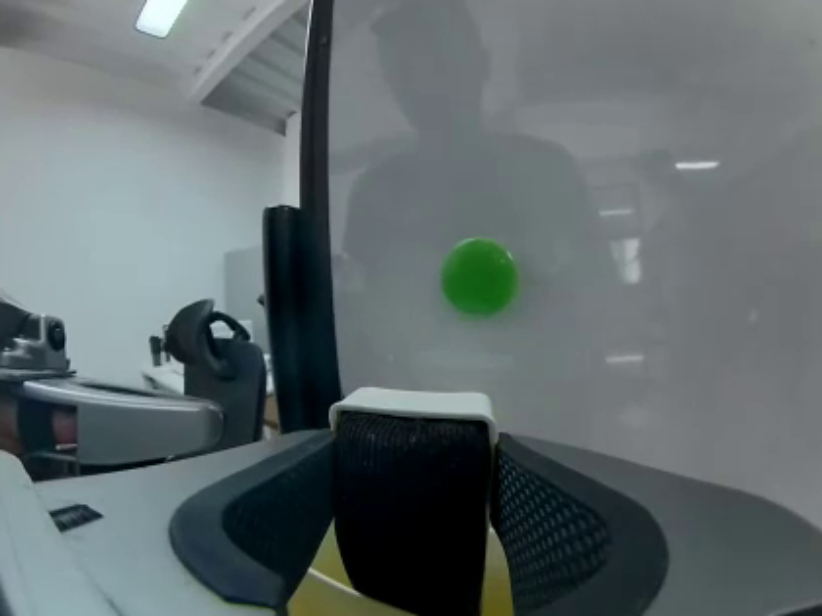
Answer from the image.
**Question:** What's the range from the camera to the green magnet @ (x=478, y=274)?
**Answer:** Approx. 12 cm

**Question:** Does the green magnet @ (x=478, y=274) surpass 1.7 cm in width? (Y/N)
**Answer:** Y

